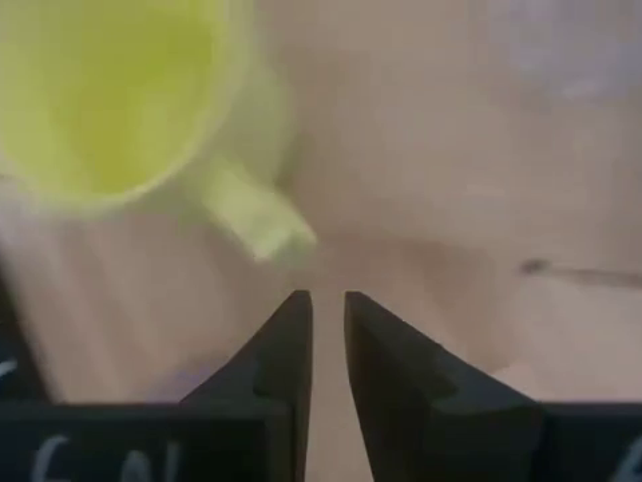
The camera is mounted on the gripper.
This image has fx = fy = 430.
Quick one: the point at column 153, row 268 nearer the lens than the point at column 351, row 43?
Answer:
no
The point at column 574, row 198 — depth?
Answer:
18.0 cm
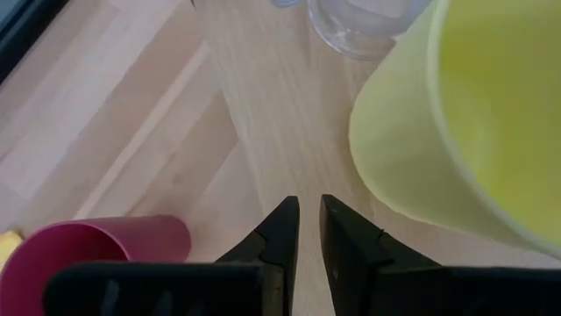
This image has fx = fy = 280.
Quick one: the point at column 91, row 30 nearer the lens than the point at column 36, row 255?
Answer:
no
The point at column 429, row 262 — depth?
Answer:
6.0 cm
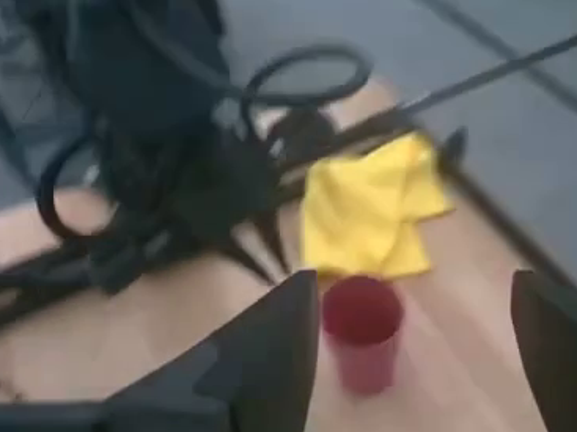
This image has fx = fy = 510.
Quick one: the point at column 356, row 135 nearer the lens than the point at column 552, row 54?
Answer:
yes
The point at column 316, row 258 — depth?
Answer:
61.6 cm
